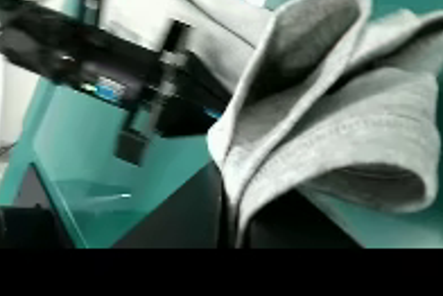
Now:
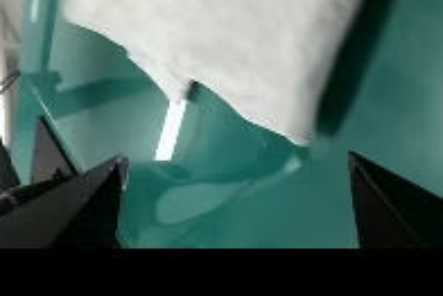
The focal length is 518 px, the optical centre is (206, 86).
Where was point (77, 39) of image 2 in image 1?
hidden
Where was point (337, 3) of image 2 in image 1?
[258, 22]
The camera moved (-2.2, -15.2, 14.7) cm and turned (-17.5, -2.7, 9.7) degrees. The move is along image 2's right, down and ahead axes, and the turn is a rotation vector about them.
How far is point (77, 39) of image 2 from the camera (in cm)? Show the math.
Match in image 1: hidden, so can't triangulate
Depth ≈ 55.2 cm
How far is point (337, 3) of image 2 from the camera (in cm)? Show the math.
Match in image 1: (258, 22)
Lens distortion: small
With the camera's turn undone = (258, 22) rotated by (17.5, 2.7, -9.7) degrees = (262, -162)
Parallax in y = -162 - 3 = -165 px
Pixels from centre = -162 - 86 = -248 px
Depth = (focal length * move down - pixels from centre * move ahead) / parallax = (518 * (-15.2) - (-248) * 14.7) / (-165) = (-7873.6 - (-3645.6)) / (-165) = -4228 / (-165) = 25.6 cm
